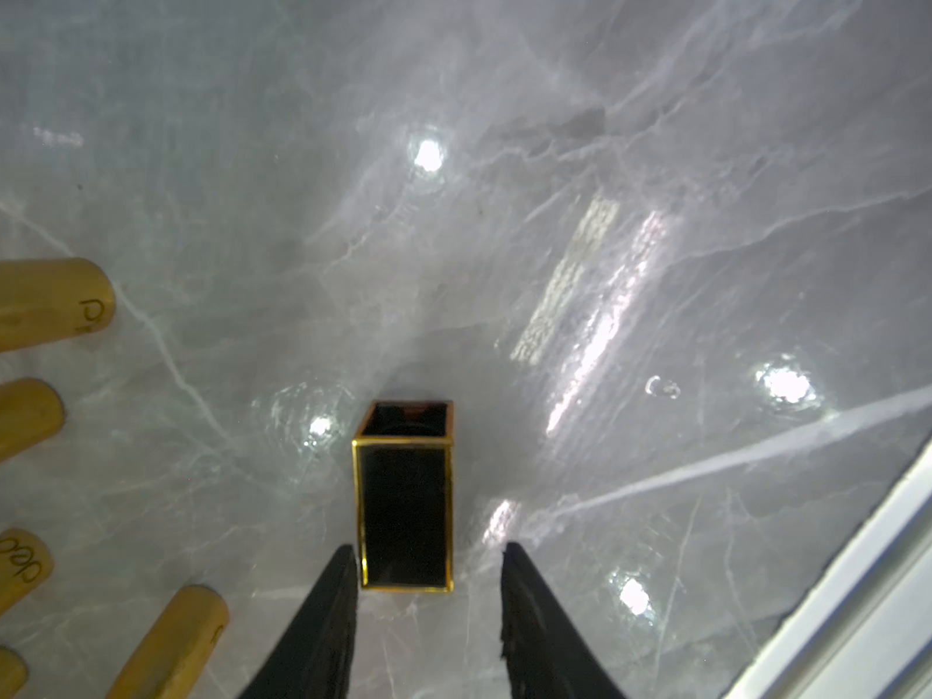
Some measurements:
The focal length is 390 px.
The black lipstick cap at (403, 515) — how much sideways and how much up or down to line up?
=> left: 0.3 inches; up: 0.5 inches
